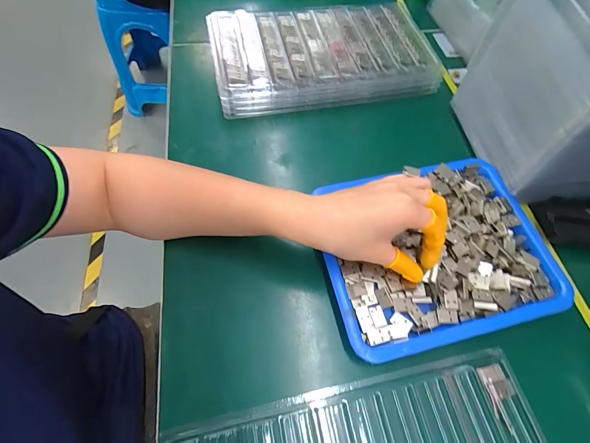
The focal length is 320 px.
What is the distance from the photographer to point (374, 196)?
25.6 cm

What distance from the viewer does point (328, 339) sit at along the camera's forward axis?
29.5 centimetres

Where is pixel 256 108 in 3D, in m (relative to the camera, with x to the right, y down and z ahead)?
(-0.049, -0.143, 0.413)

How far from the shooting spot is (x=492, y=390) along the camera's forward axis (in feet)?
0.867

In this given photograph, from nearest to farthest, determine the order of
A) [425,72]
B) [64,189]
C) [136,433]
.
[64,189]
[136,433]
[425,72]

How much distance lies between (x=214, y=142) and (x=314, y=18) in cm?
23.5

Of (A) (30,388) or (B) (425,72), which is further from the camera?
(B) (425,72)

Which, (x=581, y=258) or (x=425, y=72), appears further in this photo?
(x=425, y=72)

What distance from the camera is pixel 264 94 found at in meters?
0.399

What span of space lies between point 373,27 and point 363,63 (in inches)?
3.23

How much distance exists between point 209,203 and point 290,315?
128mm

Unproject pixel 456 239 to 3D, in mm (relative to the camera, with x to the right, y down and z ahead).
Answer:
(154, 17, 303)

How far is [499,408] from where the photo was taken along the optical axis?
10.20 inches

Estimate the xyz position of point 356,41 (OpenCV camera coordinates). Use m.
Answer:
(0.085, -0.246, 0.439)

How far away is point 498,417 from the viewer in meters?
0.257

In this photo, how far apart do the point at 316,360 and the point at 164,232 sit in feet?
0.610

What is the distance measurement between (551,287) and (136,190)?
0.396m

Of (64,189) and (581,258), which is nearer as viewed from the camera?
(64,189)

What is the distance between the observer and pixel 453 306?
0.287 m

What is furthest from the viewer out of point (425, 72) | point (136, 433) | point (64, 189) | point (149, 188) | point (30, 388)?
point (425, 72)

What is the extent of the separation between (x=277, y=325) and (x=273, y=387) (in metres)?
0.050

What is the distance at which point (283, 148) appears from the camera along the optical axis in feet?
1.303

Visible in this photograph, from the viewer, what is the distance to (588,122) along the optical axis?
0.255m
